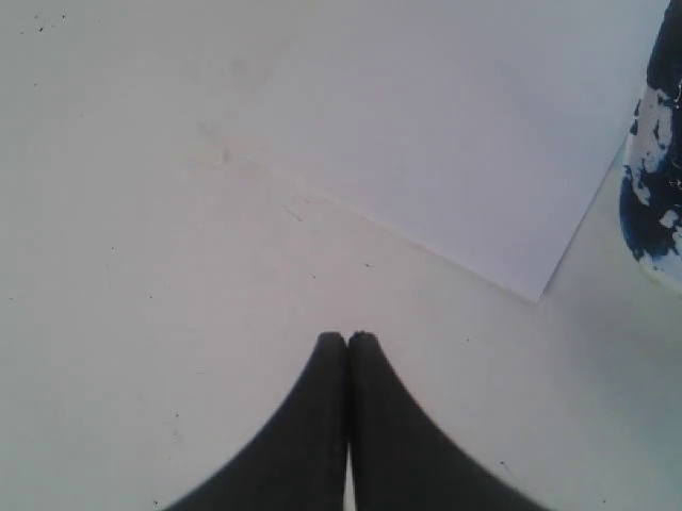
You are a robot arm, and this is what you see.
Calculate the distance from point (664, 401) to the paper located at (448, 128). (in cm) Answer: 17.2 centimeters
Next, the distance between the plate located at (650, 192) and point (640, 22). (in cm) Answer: 11.3 centimeters
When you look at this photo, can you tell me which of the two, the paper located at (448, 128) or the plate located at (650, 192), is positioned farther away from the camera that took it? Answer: The paper
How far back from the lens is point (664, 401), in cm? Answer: 23.2 centimeters
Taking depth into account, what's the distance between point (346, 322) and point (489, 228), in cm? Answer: 9.1 centimeters
